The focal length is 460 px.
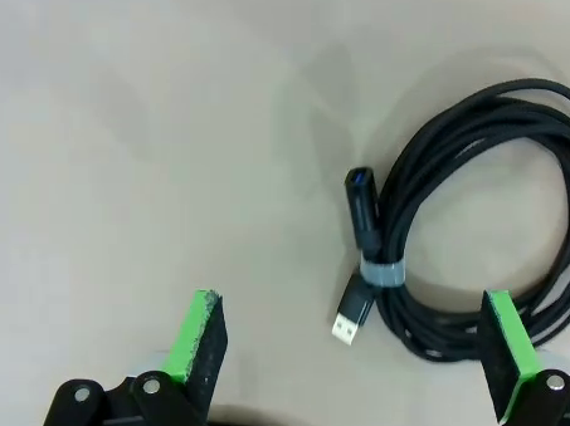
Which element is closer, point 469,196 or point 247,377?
point 469,196

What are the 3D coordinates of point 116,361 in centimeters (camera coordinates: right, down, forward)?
(-9.1, 7.9, 22.4)

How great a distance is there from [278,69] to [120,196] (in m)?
0.087

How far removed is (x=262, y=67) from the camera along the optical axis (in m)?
0.173

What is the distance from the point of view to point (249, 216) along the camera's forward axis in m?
0.196

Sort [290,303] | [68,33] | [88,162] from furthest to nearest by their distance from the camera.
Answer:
[290,303]
[88,162]
[68,33]

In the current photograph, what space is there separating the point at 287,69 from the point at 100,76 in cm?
7.8

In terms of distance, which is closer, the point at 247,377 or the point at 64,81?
the point at 64,81

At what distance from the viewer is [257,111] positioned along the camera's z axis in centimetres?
17.9

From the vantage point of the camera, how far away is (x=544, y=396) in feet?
0.286

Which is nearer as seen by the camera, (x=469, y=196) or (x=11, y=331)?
(x=469, y=196)

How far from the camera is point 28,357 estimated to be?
0.224 m

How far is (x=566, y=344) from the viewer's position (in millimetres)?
234

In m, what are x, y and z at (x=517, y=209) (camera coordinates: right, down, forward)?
(0.111, -0.001, 0.199)

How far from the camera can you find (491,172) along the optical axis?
0.192 metres

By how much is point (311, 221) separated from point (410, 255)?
50 mm

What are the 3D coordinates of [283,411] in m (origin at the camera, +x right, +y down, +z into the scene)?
(-0.003, 0.112, 0.240)

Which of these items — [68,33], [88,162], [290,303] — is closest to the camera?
[68,33]

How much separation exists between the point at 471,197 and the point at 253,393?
15.2cm

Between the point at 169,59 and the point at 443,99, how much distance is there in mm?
114

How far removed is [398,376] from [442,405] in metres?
0.042

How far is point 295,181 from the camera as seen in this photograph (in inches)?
7.52

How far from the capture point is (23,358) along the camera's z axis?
22.5 centimetres
